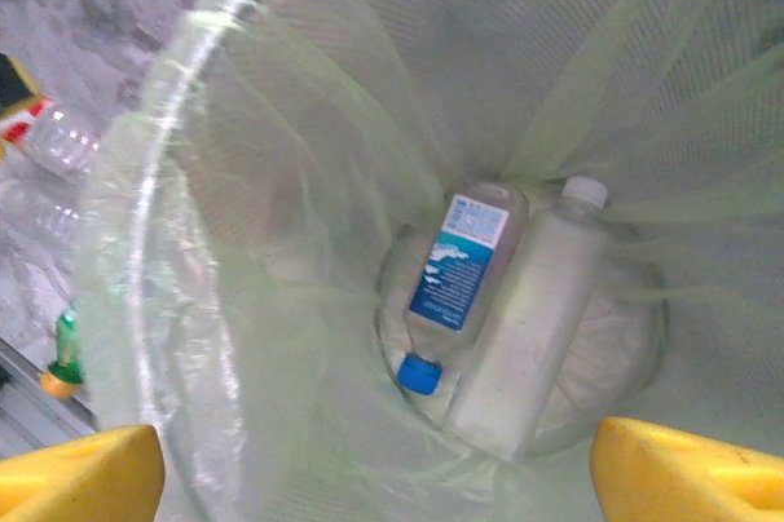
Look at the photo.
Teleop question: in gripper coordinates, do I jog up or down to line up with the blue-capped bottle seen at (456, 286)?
down
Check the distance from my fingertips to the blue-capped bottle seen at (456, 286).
26.5 cm
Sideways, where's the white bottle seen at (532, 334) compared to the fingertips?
right by 10.8 cm
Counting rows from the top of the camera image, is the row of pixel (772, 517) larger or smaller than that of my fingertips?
larger
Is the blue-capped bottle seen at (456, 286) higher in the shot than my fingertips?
yes
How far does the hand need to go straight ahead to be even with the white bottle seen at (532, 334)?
21.6 cm
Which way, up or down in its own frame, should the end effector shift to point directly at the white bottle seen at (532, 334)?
down
